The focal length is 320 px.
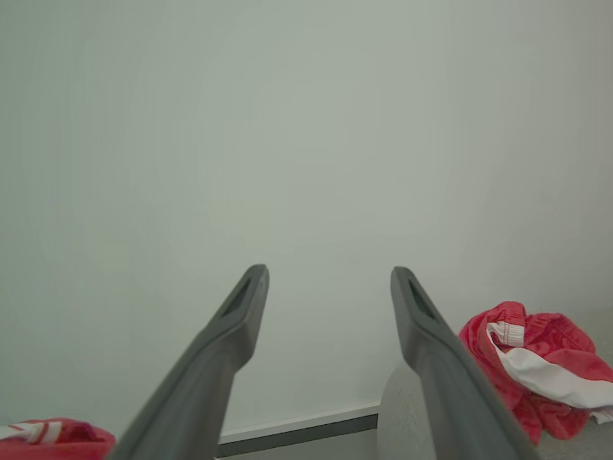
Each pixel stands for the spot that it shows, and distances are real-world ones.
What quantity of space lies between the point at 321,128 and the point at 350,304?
38.2 centimetres

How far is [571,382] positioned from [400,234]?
450mm

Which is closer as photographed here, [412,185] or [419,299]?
[419,299]

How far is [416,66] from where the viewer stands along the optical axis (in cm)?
62.2

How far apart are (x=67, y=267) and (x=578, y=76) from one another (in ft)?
3.809

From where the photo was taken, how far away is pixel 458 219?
0.661m

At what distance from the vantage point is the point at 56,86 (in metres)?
0.648

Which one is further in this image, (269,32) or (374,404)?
(374,404)

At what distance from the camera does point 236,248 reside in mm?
685

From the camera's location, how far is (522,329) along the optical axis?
26.3 cm

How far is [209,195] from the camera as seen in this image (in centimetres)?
67.2

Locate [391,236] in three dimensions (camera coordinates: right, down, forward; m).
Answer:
(0.186, 0.015, 0.671)

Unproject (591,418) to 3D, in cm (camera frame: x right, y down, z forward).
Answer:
(26.9, 17.7, 24.8)

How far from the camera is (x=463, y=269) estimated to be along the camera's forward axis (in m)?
0.675

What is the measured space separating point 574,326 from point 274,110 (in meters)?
0.596

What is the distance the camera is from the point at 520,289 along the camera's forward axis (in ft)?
2.220

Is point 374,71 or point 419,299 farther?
point 374,71

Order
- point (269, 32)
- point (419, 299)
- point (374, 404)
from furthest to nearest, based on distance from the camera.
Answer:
point (374, 404), point (269, 32), point (419, 299)

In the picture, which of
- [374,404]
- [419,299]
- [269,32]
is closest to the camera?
[419,299]

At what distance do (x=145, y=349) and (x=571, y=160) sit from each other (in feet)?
3.418

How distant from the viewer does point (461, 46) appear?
0.612 metres

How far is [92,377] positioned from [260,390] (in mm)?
392

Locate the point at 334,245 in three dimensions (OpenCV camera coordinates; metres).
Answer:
(0.060, 0.033, 0.677)
